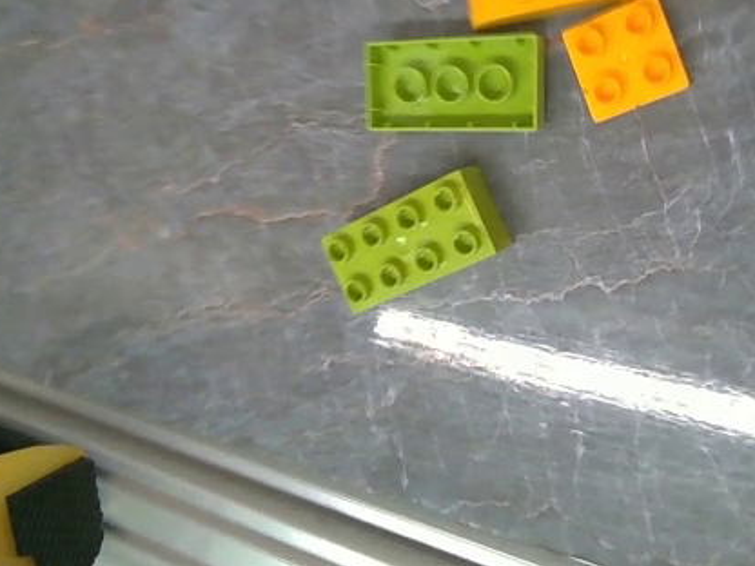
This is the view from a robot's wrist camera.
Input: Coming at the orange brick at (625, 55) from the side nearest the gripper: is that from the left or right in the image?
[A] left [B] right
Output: A
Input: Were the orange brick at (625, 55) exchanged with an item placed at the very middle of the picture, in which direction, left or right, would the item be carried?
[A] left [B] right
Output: B
